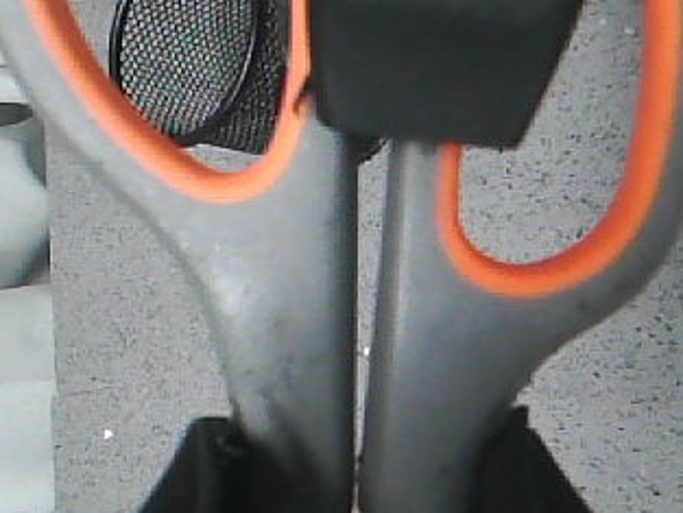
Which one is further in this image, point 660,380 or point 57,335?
point 57,335

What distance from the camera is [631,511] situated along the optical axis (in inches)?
14.72

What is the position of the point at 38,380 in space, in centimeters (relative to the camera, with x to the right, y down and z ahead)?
(-16.4, 6.7, 59.3)

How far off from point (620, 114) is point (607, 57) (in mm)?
23

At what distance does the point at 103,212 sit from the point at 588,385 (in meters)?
0.299

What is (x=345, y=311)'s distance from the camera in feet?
0.339

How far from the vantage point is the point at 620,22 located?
390mm

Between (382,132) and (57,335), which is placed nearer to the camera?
(382,132)

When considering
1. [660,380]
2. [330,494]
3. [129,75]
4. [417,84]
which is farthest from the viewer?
[129,75]

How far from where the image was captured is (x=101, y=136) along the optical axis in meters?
0.098

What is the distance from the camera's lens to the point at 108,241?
577 mm

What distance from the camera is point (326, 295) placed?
0.102 metres

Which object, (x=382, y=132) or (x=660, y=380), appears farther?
(x=660, y=380)

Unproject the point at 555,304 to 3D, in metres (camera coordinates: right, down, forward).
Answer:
(0.020, 0.005, 0.101)

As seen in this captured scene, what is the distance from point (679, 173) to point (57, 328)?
1.760ft

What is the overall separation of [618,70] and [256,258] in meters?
0.315

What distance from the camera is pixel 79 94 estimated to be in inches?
3.82

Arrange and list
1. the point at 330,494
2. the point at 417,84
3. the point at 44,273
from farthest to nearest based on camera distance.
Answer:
the point at 44,273, the point at 330,494, the point at 417,84

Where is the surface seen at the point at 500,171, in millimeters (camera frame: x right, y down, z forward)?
(63, -34, 420)

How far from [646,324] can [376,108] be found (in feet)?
0.998

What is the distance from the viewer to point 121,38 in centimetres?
42.0

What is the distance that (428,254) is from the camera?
101 millimetres

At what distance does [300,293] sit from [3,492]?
20.49 inches
